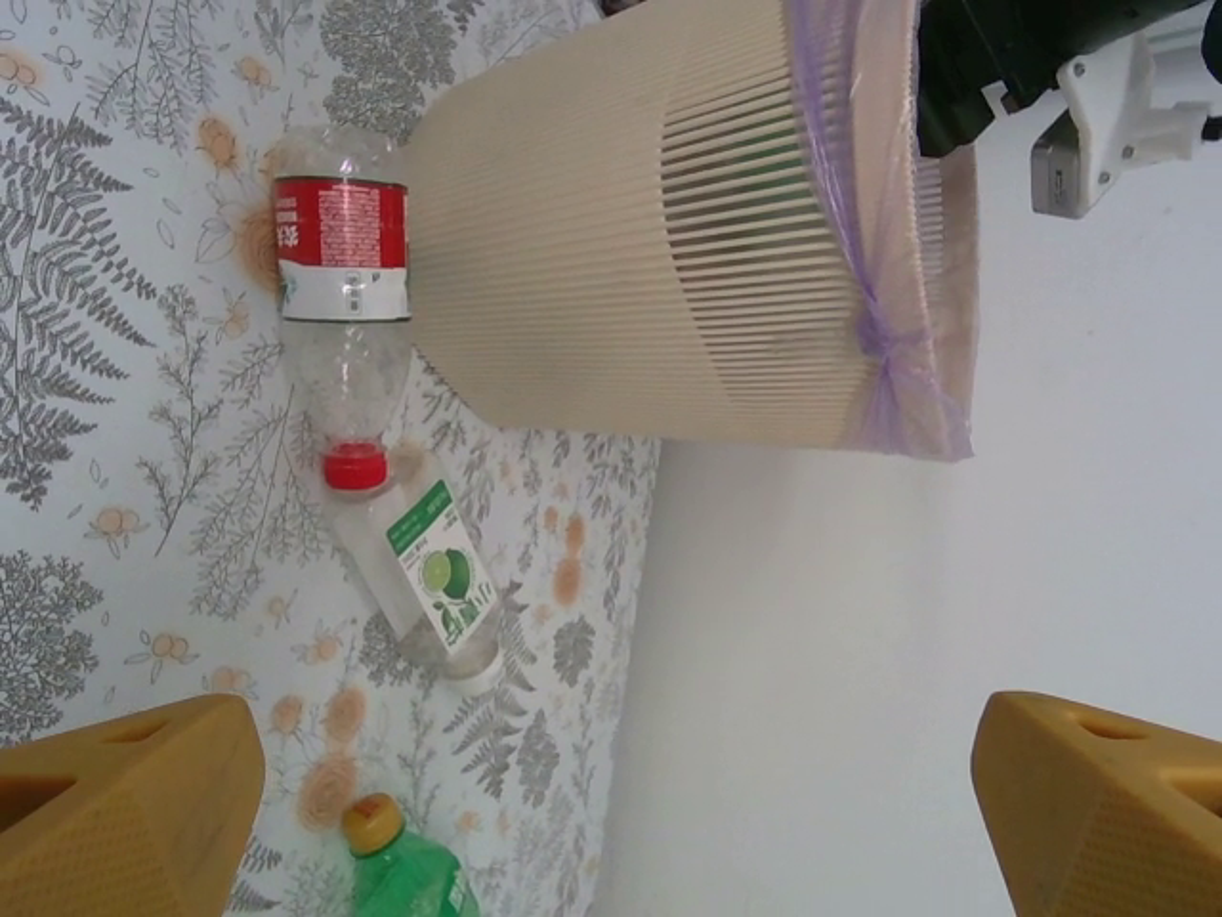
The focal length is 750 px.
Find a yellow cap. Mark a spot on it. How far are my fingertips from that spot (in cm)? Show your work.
Where the fingertips would meet: pixel (617, 731), depth ≈ 9.4 cm
Yellow cap: pixel (375, 820), depth ≈ 40.7 cm
Forward = object depth - fingertip depth = 40.7 - 9.4 = 31.3 cm
Right of the fingertips ≈ -13.0 cm
Down from the fingertips ≈ 16.4 cm
Total distance = sqrt(forward^2 + right^2 + down^2) = sqrt(31.3^2 + (-13.0)^2 + 16.4^2) = 37.7 cm
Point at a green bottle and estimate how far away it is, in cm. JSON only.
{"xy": [409, 877], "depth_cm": 41.4}
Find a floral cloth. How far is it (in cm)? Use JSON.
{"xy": [172, 568], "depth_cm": 33.9}
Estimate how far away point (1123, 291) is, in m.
0.66
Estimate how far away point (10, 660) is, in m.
0.29
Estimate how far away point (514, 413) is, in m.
0.50
